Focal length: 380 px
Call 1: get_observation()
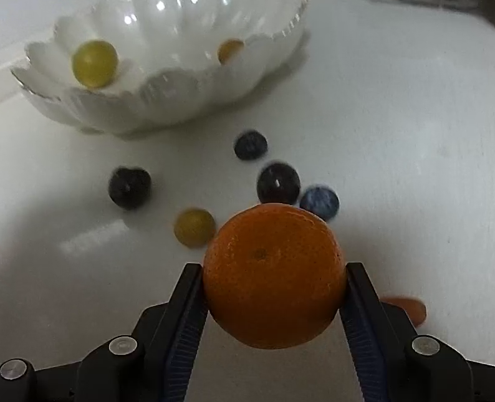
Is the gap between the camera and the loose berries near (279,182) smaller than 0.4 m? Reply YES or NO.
YES
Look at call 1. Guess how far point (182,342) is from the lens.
0.090 m
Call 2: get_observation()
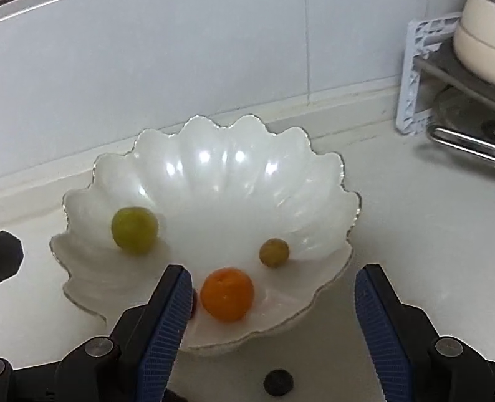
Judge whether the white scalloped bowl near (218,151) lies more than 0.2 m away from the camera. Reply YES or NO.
YES
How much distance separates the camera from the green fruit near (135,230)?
0.364 m
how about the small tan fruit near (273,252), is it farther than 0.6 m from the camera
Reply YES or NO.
NO
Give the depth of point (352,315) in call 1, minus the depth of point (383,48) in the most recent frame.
-0.368 m
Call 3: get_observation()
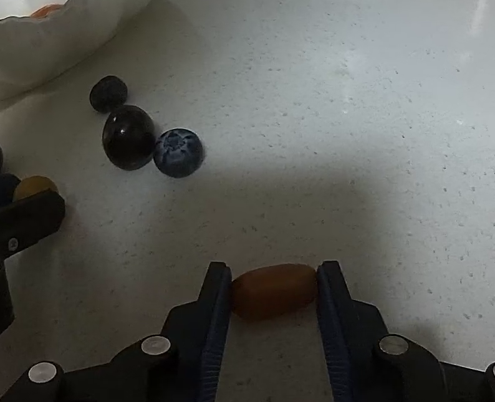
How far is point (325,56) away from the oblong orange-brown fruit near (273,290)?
0.151 m
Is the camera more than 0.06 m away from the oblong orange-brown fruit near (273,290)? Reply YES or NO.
YES
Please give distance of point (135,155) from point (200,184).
0.033 m
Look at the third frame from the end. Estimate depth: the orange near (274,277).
0.103 m
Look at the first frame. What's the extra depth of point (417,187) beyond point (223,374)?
0.056 m
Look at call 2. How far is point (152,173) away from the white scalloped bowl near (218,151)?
0.081 m
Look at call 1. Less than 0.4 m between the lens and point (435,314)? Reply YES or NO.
YES
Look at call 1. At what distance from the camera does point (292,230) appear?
0.111 m
